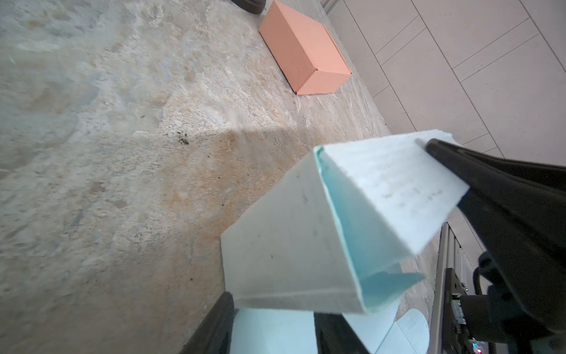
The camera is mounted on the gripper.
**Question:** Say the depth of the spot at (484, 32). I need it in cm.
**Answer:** Estimated at 46.0 cm.

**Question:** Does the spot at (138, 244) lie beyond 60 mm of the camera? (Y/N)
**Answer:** Y

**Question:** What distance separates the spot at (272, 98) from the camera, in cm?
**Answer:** 24.7 cm from the camera.

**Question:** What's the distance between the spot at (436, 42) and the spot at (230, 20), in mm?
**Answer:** ~570 mm

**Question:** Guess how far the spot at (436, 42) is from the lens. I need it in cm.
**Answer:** Roughly 51.6 cm from the viewpoint.

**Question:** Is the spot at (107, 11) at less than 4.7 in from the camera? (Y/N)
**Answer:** N

